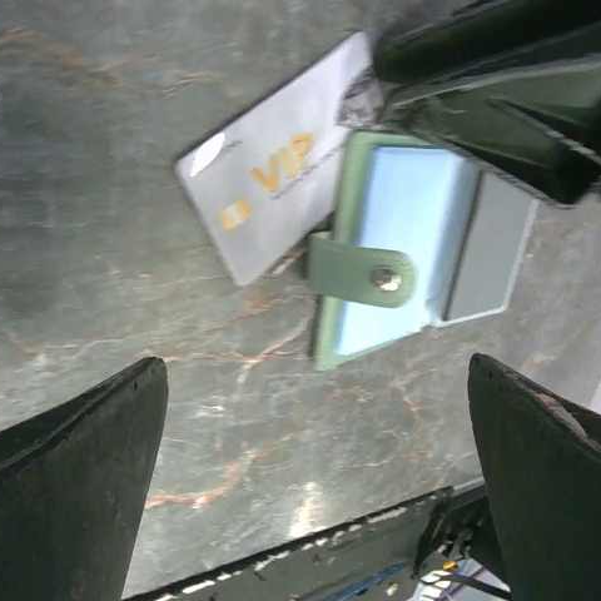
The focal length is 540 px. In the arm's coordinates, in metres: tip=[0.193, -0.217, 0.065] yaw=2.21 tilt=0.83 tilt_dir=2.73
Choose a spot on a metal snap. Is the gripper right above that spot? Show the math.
Metal snap: at (390, 279)
Spot straight below the gripper: (195, 296)
Error right in the picture ~ 0.056 m
Error up in the picture ~ 0.001 m
Picture right, in the arm's axes = (cos(yaw), sin(yaw)) = (cos(2.21), sin(2.21)) = (-0.597, 0.803)
Picture up, in the arm's axes = (-sin(yaw), cos(yaw)) = (-0.803, -0.597)
Move = error right * picture right + error up * picture up = 0.056 * (-0.597, 0.803) + 0.001 * (-0.803, -0.597) = (-0.034, 0.044) m
Target = tip + move = (0.193, -0.217) + (-0.034, 0.044) = (0.159, -0.173) m
Length of the move = sqrt((-0.034)**2 + 0.044**2) = 0.056 m
Lined up (within 0.02 m)? 0.056 >= 0.02, so no
